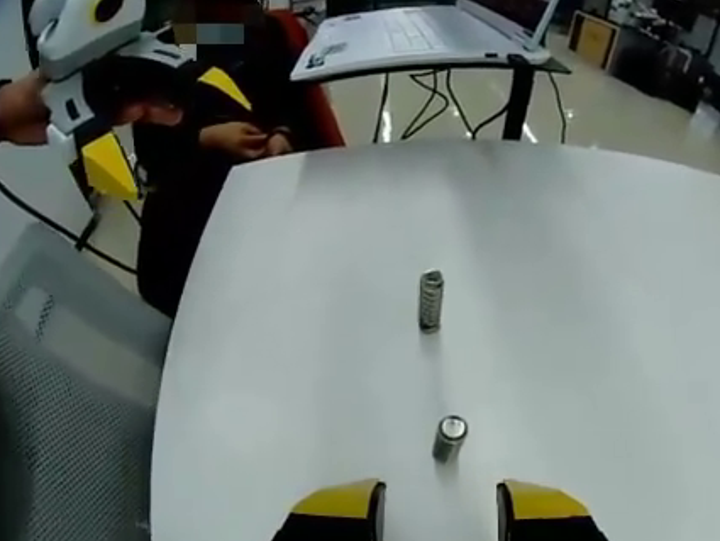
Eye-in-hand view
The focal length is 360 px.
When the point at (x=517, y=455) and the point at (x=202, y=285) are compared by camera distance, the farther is the point at (x=202, y=285).
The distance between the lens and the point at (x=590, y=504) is 15.8 cm.
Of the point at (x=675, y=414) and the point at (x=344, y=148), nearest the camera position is the point at (x=675, y=414).
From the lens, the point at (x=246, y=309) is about 30.1 cm away.
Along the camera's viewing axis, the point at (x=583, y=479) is 17.1 cm out.
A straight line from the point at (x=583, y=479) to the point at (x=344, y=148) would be 45.0 cm long.
